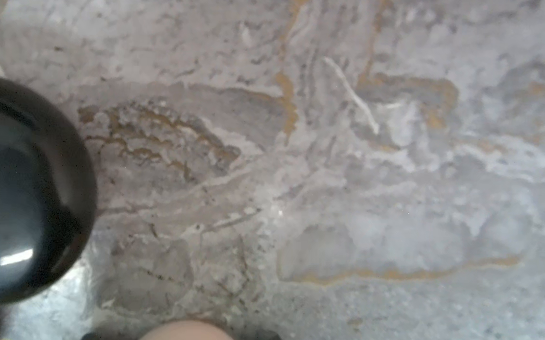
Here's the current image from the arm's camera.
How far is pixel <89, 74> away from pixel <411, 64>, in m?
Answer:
0.078 m.
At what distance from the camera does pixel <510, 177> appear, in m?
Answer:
0.107 m.
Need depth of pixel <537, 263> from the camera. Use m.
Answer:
0.117 m.
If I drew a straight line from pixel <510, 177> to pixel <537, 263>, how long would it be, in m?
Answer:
0.028 m.
